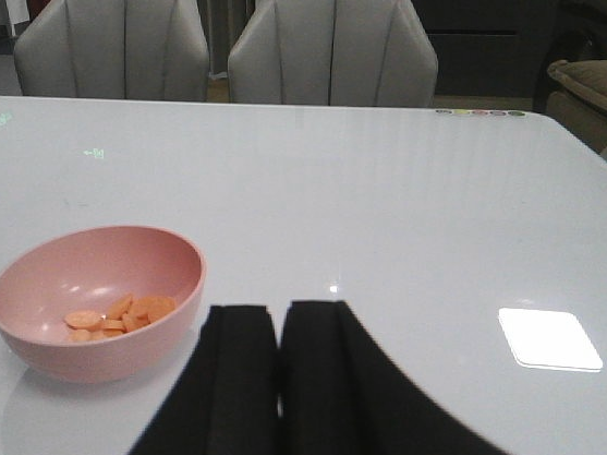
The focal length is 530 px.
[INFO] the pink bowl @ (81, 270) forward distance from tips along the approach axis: 10 in.
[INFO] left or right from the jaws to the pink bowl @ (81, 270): Left.
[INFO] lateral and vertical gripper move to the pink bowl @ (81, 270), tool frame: 6 in left; 5 in down.
